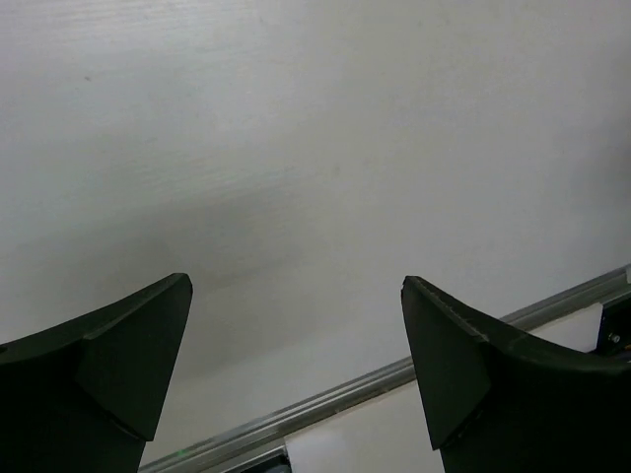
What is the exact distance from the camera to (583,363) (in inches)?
2.61

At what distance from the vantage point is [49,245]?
24.3 centimetres

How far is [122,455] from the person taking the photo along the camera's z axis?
0.099 metres

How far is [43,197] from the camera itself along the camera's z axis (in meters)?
0.233

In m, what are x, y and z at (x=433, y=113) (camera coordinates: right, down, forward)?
(0.100, -0.101, 0.307)

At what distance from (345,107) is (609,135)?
0.294 metres

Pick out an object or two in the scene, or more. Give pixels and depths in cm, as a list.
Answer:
- white table [315, 128]: 27.8 cm

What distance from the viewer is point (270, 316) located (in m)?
0.314

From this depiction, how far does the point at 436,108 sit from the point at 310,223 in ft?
0.446

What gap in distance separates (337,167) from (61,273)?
20.3 cm

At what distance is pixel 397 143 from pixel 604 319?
0.377m

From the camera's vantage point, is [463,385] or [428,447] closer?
[463,385]

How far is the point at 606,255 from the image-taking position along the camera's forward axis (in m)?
0.443

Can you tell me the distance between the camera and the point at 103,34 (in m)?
0.219

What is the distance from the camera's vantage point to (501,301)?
40.4 cm

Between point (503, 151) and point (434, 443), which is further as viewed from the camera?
point (503, 151)

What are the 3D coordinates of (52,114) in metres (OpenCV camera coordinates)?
(-0.148, -0.073, 0.222)

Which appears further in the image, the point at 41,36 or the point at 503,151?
the point at 503,151
